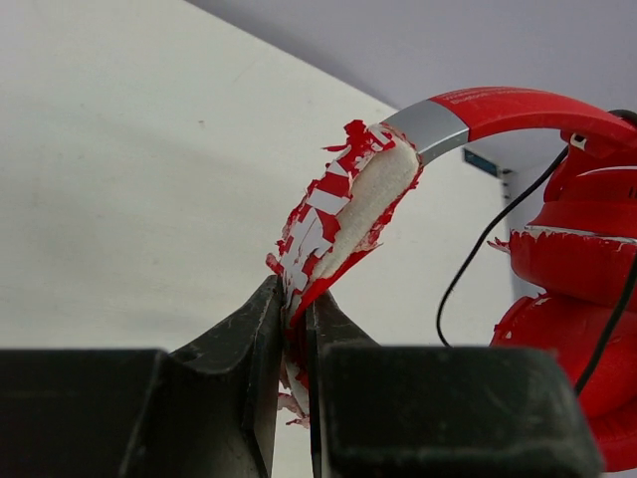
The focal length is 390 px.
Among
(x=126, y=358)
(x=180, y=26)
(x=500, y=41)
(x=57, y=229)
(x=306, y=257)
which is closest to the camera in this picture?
(x=126, y=358)

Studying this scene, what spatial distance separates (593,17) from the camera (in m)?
0.483

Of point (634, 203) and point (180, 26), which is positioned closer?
point (634, 203)

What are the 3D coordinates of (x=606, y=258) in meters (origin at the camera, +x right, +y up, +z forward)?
(0.111, -0.006, 0.145)

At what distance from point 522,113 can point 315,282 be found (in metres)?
0.074

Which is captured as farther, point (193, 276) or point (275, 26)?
point (275, 26)

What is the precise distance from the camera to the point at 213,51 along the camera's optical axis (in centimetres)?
49.9

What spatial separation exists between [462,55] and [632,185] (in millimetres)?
490

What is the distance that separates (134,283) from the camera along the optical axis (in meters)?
0.383

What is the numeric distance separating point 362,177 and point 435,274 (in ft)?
1.754

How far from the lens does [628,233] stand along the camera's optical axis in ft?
0.463

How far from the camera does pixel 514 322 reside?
18.1 centimetres

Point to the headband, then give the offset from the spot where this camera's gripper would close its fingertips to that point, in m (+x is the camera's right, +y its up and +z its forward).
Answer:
(350, 197), offset (0.016, 0.029, -0.042)

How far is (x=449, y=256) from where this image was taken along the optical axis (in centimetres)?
63.2

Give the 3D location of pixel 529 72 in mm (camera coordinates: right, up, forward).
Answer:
(322, 252, 571)

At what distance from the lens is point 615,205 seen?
14.5 cm

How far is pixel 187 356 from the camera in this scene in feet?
0.250

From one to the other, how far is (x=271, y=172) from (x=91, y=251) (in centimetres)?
22.6
